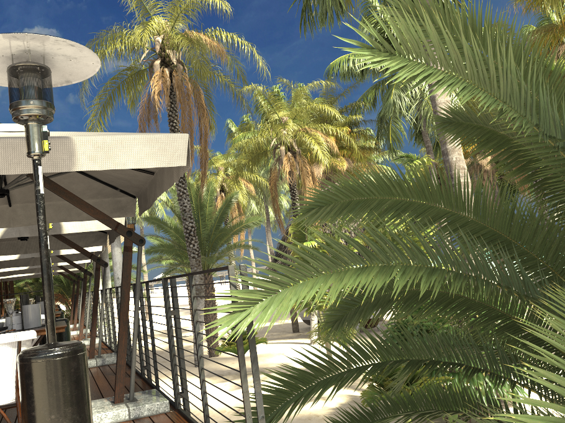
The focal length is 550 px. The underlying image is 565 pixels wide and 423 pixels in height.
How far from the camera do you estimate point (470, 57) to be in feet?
7.81

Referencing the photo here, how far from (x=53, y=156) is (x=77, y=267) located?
795cm

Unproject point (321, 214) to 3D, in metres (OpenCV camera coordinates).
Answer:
(0.29, 0.02, 4.01)

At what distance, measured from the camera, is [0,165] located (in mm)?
3065

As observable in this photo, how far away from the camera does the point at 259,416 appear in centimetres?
257

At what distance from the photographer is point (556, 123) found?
2609 mm

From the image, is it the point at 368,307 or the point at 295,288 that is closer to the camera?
the point at 295,288

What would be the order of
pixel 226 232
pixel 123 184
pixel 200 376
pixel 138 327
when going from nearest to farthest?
1. pixel 200 376
2. pixel 123 184
3. pixel 138 327
4. pixel 226 232

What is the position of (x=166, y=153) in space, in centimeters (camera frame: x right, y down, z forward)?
(-72, -36, 343)

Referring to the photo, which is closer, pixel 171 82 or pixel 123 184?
pixel 123 184

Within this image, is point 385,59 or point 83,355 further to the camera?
point 83,355

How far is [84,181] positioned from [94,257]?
8.55 feet

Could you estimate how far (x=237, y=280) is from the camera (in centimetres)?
2811

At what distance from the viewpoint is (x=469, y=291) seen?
3872 millimetres

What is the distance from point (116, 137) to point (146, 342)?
9.94 ft

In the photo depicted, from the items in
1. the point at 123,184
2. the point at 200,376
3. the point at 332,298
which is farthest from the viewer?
the point at 123,184

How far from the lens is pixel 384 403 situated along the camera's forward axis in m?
3.72

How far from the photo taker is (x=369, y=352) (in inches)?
126

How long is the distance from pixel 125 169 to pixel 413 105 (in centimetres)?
2356

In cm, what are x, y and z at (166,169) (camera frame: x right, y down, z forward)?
(-90, -32, 424)

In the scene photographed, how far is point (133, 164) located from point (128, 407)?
6.11 feet

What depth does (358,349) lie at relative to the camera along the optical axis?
10.6ft

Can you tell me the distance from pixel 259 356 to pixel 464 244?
13743 mm
